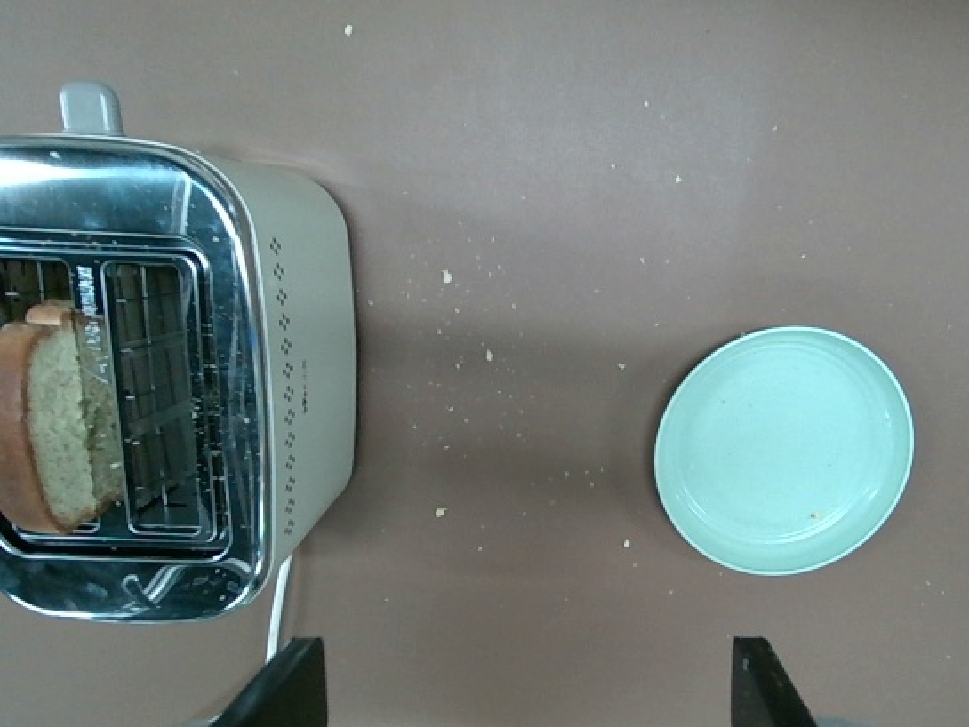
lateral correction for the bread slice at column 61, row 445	left
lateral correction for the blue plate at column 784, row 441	right
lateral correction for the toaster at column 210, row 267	left
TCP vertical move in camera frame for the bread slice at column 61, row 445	up
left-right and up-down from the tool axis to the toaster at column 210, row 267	left: 16.2 cm and up: 10.6 cm
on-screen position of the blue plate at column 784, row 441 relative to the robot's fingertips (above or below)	above
